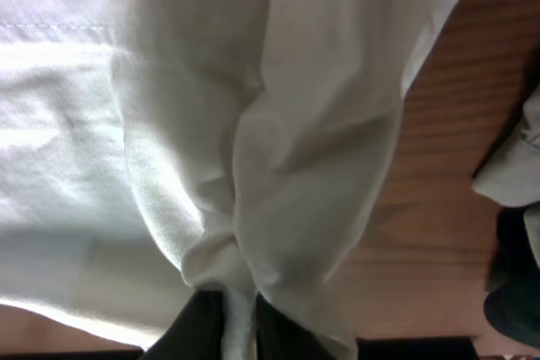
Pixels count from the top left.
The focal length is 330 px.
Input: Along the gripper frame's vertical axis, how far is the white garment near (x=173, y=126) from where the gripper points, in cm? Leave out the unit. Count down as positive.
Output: -4.4
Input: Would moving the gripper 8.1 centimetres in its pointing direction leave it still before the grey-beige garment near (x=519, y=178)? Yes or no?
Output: no
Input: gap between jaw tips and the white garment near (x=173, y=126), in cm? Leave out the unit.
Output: 5.5
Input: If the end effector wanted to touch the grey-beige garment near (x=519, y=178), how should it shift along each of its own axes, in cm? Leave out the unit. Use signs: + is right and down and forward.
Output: [+10.3, -2.2, +3.7]
